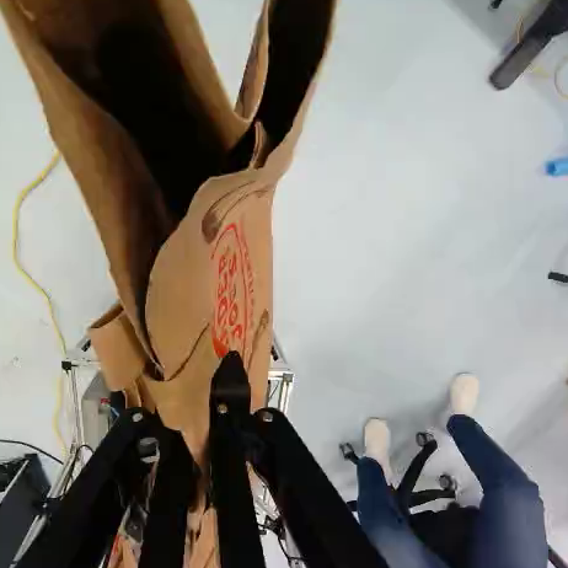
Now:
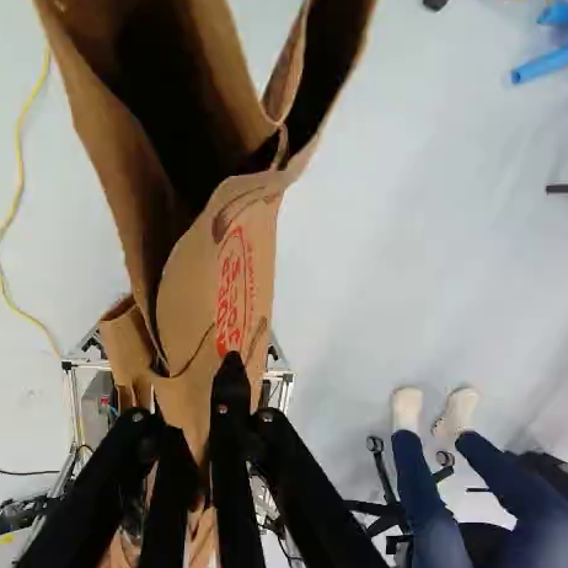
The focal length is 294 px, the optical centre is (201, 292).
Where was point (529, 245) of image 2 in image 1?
[521, 322]
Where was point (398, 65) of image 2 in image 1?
[452, 131]
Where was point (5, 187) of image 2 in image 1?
[43, 147]
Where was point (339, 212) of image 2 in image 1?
[363, 252]
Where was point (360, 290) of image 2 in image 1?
[363, 330]
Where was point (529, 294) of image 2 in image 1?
[510, 366]
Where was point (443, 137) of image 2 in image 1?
[473, 206]
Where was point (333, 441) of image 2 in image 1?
hidden
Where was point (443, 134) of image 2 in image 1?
[473, 204]
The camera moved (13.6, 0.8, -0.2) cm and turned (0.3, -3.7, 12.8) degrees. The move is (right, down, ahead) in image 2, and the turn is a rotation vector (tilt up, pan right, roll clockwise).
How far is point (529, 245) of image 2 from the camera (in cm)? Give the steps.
Same point in image 1: (521, 322)
Lens distortion: too large to triangulate
Depth ~ 111.7 cm
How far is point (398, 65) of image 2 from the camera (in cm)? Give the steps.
Same point in image 1: (452, 131)
Lens distortion: too large to triangulate
Depth ~ 94.8 cm
